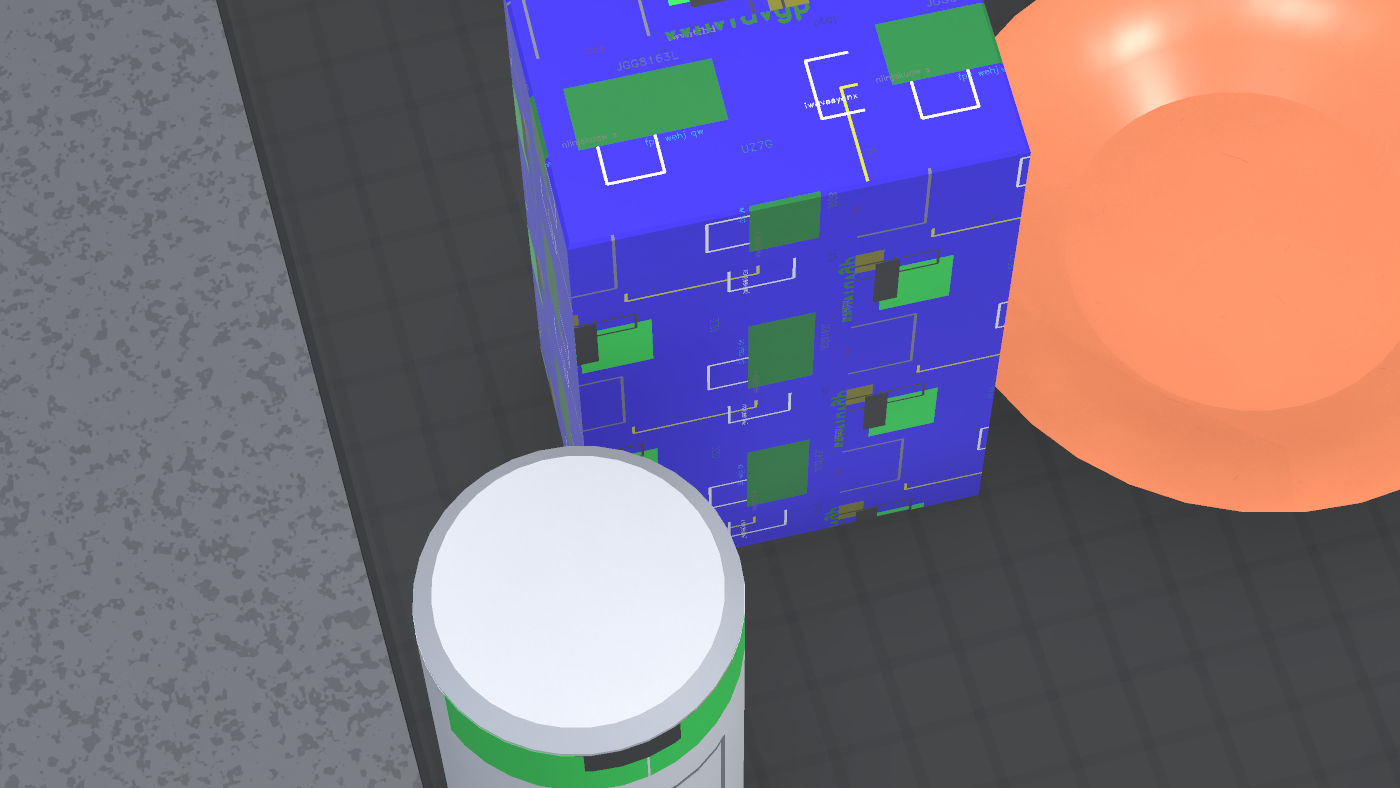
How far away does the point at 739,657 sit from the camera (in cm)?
73.0

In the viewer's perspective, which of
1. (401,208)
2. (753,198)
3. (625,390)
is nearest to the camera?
(753,198)

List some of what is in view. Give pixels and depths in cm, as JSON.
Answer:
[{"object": "can", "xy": [583, 628], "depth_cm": 71.7}]

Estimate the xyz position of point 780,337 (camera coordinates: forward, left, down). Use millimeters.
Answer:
(759, -17, -12)

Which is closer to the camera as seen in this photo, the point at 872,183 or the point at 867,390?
the point at 872,183

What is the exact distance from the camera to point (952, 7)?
72.4cm

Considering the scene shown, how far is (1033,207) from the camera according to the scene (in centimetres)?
88.5

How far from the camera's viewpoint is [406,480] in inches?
34.04

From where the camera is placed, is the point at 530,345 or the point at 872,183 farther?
the point at 530,345

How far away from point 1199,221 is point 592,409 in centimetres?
19.2

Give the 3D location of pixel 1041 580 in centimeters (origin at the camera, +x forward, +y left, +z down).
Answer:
(85.3, -8.0, 4.3)

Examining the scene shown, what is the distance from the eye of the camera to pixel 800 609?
0.850 m

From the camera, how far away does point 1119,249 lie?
885mm

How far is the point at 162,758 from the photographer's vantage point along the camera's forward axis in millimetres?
1488

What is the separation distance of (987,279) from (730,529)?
11.6 cm

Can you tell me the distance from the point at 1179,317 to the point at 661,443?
0.152m

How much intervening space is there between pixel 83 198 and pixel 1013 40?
788mm

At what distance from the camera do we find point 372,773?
4.871 feet
